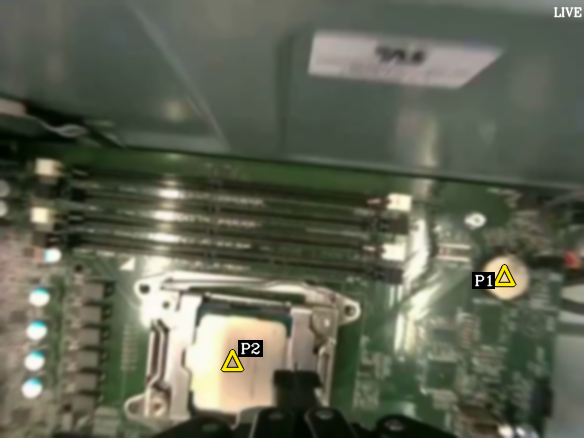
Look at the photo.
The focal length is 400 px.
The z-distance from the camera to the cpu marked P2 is 177 mm.
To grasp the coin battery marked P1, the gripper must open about 21 mm.
